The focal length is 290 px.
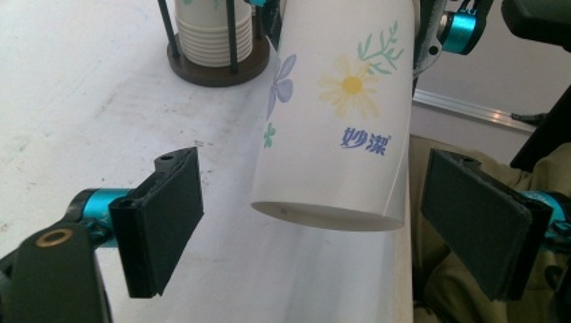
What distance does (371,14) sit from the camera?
0.307 ft

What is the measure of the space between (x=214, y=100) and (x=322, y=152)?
21.2cm

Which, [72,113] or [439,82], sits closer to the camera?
[72,113]

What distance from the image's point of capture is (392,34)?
0.312 feet

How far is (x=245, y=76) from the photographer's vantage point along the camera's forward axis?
0.950 feet

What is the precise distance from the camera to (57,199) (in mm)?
208

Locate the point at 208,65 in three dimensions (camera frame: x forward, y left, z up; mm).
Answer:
(285, 76, 94)

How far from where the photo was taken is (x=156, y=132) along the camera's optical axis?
0.821 ft

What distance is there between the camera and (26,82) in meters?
0.28

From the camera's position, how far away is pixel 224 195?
0.715 ft

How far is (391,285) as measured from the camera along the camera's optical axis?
0.615 ft

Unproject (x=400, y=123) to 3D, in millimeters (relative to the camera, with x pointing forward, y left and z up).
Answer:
(94, -37, 12)

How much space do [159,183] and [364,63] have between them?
0.232ft

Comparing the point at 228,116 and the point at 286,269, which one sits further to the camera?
the point at 228,116

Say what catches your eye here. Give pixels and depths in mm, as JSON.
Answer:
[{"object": "cup", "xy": [337, 115], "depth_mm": 89}]

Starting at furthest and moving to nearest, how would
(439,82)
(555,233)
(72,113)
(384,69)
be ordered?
(439,82) > (72,113) > (384,69) > (555,233)

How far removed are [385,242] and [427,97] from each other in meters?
1.15

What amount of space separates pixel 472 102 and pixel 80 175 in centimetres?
137.3
